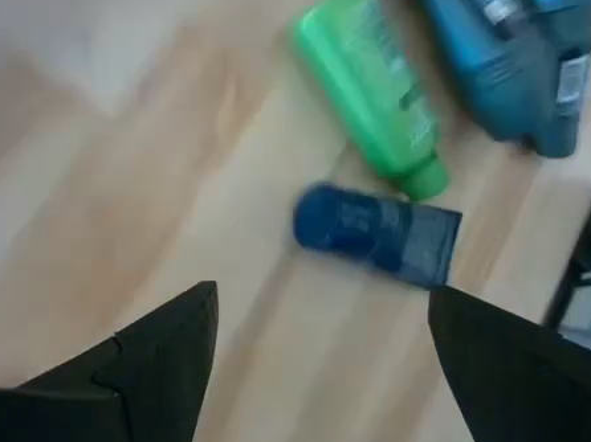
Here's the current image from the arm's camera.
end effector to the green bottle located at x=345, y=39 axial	0.086 metres.
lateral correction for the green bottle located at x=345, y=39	Right.
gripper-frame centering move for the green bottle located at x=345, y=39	Right by 0.013 metres / up by 0.067 metres.
